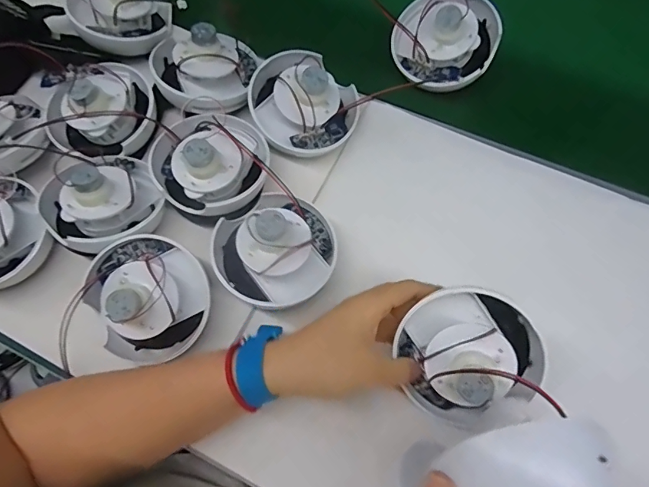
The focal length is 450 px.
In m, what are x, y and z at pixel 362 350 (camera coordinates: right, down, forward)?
(0.027, 0.078, 0.327)

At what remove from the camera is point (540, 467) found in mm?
235

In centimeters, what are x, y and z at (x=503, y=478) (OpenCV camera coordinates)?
(9.7, 12.7, 24.2)

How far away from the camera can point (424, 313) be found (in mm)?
355

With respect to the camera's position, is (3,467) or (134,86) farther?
(134,86)

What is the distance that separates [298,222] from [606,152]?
2.092 ft

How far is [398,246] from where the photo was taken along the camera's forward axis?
50.7cm

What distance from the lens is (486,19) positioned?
46.3 centimetres

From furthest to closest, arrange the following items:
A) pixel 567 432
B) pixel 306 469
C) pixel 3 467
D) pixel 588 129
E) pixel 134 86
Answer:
pixel 588 129
pixel 134 86
pixel 306 469
pixel 3 467
pixel 567 432

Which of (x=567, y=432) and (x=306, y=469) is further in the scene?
(x=306, y=469)

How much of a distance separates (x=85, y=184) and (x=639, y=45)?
0.799 metres

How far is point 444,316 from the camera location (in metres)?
0.351

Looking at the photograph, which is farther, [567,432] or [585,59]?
[585,59]

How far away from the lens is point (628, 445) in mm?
444

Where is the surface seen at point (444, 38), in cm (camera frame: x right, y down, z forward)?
(12.0, -20.4, 44.6)

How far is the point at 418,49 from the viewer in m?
0.461

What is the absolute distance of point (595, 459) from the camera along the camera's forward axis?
0.237 meters

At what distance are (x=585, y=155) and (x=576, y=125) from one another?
0.054 m

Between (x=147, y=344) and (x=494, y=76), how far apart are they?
671 mm

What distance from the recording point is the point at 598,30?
2.286ft

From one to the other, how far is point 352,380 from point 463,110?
0.591 meters

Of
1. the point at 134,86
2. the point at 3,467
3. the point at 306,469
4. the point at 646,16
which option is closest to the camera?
the point at 3,467

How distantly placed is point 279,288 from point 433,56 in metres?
0.281
